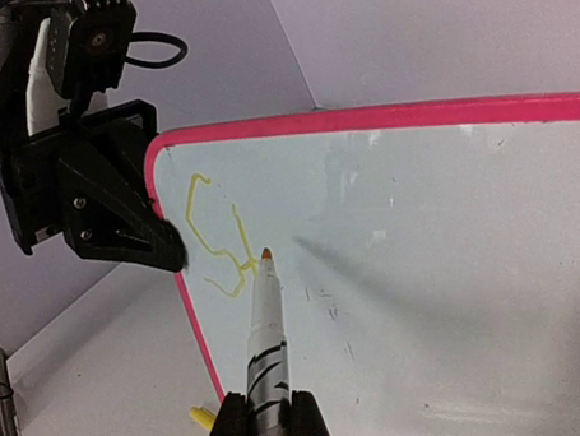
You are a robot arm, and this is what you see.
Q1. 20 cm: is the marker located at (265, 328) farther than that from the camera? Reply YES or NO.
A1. NO

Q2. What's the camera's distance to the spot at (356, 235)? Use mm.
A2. 136 mm

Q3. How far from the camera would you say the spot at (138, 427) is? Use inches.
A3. 16.6 in

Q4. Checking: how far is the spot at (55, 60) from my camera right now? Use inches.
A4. 6.8 in

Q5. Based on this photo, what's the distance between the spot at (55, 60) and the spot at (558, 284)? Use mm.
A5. 212 mm

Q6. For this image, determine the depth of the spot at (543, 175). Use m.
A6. 0.093 m

